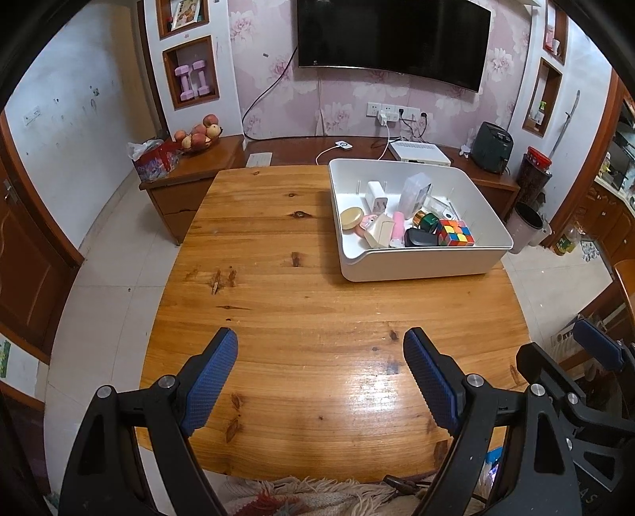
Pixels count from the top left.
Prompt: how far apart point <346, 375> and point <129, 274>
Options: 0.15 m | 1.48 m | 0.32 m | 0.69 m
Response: 1.48 m

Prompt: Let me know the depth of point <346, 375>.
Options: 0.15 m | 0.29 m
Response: 0.29 m

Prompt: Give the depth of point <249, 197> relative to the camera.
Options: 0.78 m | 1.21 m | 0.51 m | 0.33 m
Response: 0.51 m

